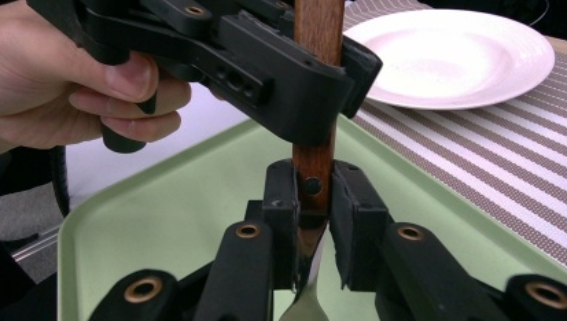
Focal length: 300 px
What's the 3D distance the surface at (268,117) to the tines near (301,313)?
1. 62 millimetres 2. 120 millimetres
1. 62 millimetres
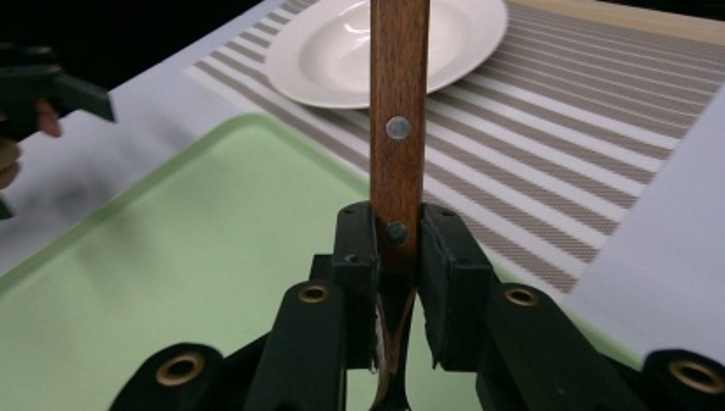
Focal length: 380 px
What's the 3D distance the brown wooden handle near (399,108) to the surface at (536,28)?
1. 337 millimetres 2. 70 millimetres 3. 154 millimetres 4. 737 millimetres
1. 337 millimetres
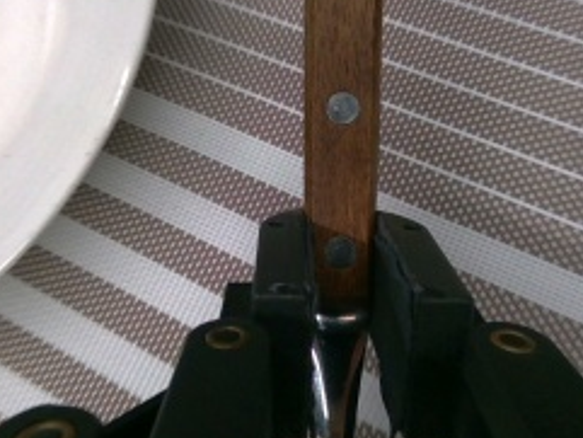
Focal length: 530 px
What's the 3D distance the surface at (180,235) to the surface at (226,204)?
16 millimetres.
